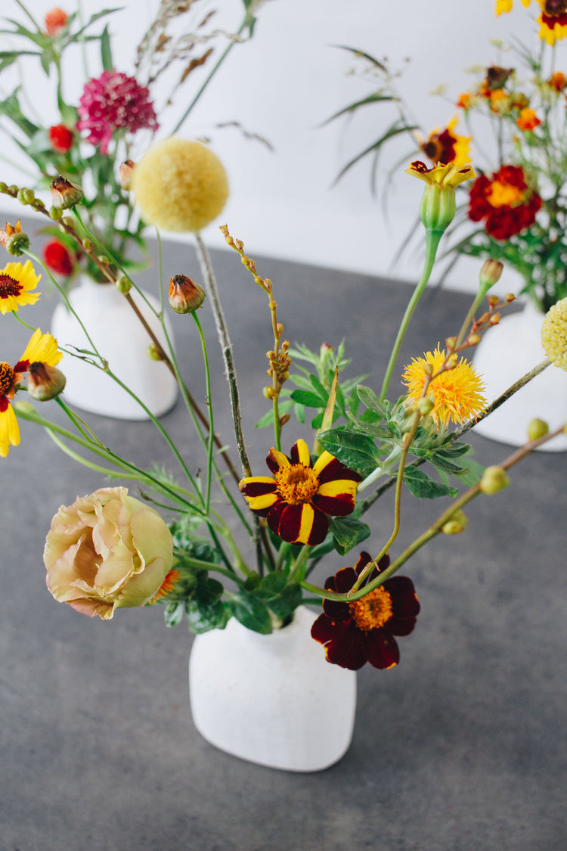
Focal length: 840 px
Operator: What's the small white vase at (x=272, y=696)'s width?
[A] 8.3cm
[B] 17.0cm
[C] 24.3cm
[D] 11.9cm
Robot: [A]
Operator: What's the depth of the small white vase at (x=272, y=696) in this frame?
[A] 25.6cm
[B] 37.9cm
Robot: [B]
